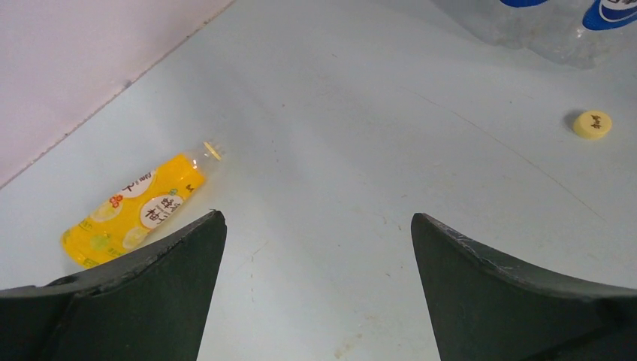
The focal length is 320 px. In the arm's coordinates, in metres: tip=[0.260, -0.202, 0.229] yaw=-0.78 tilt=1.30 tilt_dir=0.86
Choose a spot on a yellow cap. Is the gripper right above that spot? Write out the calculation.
Yellow cap: pixel (593, 123)
Spot straight below the gripper: (369, 275)
Error right in the picture: about 0.246 m
Error up in the picture: about 0.142 m
Picture right, in the arm's axes = (cos(yaw), sin(yaw)) = (cos(-0.78), sin(-0.78)) = (0.711, -0.703)
Picture up, in the arm's axes = (-sin(yaw), cos(yaw)) = (0.703, 0.711)
Move = error right * picture right + error up * picture up = 0.246 * (0.711, -0.703) + 0.142 * (0.703, 0.711) = (0.275, -0.072) m
New position = tip + move = (0.260, -0.202) + (0.275, -0.072) = (0.535, -0.274) m
Distance to move = sqrt(0.275^2 + (-0.072)^2) = 0.284 m
Lined up (within 0.02 m)? 0.284 >= 0.02, so no
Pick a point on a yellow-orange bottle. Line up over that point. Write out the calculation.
Yellow-orange bottle: pixel (113, 229)
Spot straight below the gripper: (369, 275)
Error right in the picture: about -0.286 m
Error up in the picture: about 0.055 m
Picture right, in the arm's axes = (cos(yaw), sin(yaw)) = (cos(-0.78), sin(-0.78)) = (0.711, -0.703)
Picture up, in the arm's axes = (-sin(yaw), cos(yaw)) = (0.703, 0.711)
Move = error right * picture right + error up * picture up = -0.286 * (0.711, -0.703) + 0.055 * (0.703, 0.711) = (-0.165, 0.240) m
New position = tip + move = (0.260, -0.202) + (-0.165, 0.240) = (0.095, 0.038) m
Distance to move = sqrt((-0.165)^2 + 0.240^2) = 0.291 m
Lined up already (within 0.02 m)? 0.291 >= 0.02, so no
